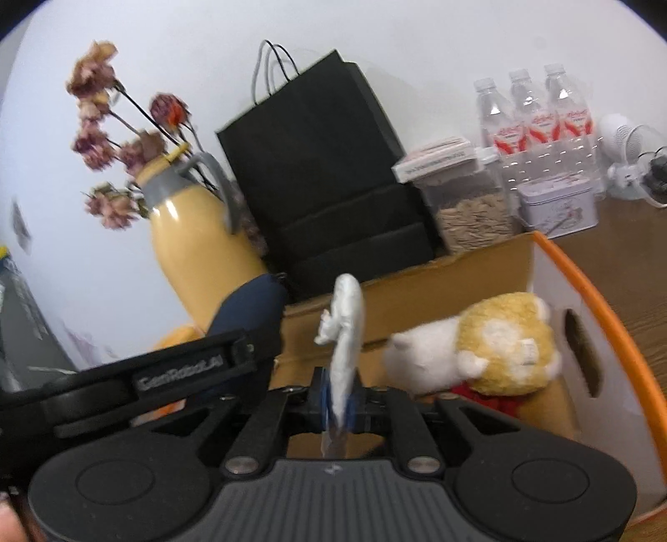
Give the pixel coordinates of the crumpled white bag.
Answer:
[348,316]

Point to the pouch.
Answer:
[246,308]

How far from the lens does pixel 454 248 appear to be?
15.69 inches

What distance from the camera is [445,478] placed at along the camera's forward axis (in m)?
0.052

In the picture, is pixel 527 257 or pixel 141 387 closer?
pixel 141 387

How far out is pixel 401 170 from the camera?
0.334 m

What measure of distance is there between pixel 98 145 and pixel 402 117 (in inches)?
20.51

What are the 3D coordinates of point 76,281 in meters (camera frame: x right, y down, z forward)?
(-1.229, -0.091, 1.094)

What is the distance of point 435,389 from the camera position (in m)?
0.196

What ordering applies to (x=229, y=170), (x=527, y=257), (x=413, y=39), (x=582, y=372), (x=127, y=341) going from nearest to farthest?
(x=582, y=372)
(x=527, y=257)
(x=413, y=39)
(x=229, y=170)
(x=127, y=341)

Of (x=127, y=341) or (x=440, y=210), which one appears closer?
(x=440, y=210)

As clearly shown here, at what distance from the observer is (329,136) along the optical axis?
1.248 feet

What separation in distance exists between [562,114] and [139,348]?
1.519 meters

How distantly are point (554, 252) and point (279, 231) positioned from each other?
0.404 m

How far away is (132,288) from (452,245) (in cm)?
102.3

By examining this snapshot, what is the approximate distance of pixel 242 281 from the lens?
418mm

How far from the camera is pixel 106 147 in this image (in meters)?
0.432

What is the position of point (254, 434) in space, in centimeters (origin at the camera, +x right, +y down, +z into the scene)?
(-1.9, 3.2, 6.8)

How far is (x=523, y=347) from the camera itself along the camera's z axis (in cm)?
12.2
